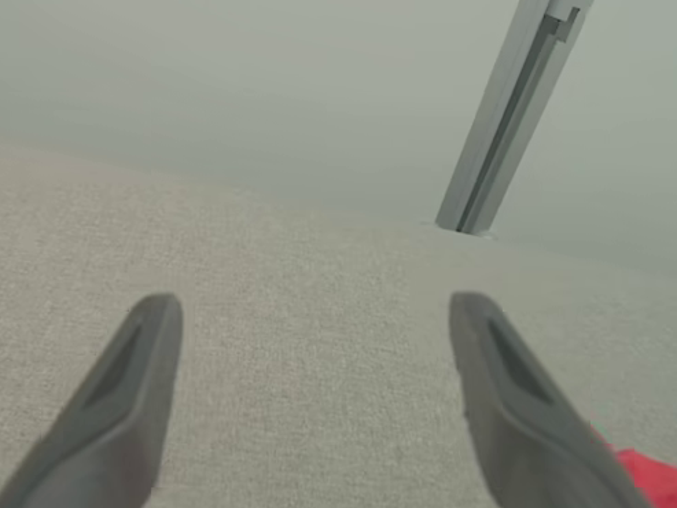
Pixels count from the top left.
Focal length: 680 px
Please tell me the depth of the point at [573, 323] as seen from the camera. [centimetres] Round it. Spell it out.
Thirty-eight centimetres
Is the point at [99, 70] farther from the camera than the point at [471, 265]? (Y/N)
Y
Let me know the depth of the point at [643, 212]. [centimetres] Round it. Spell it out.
Seventy-nine centimetres
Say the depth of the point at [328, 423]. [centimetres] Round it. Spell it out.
Twenty-six centimetres
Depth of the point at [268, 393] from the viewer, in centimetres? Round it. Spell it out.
Twenty-seven centimetres
